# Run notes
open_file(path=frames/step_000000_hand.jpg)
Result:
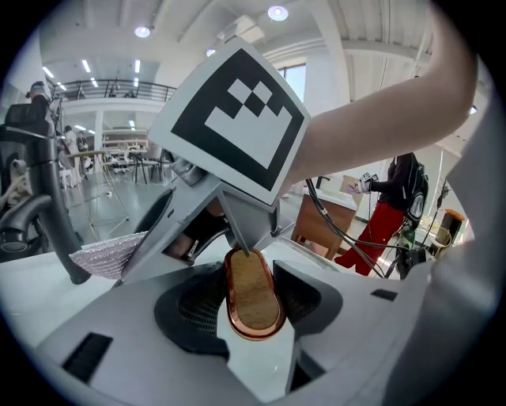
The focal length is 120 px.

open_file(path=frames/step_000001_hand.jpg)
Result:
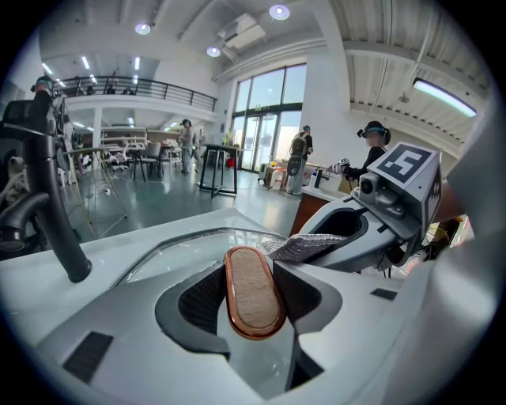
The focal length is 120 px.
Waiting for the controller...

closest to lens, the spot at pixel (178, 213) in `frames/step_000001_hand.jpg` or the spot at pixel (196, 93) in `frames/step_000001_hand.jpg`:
spot at pixel (178, 213) in `frames/step_000001_hand.jpg`
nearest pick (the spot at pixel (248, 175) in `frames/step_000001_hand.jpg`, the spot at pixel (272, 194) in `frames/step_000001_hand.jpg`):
spot at pixel (272, 194) in `frames/step_000001_hand.jpg`
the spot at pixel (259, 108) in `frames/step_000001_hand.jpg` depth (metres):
4.06
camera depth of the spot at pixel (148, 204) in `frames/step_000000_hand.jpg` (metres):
1.26
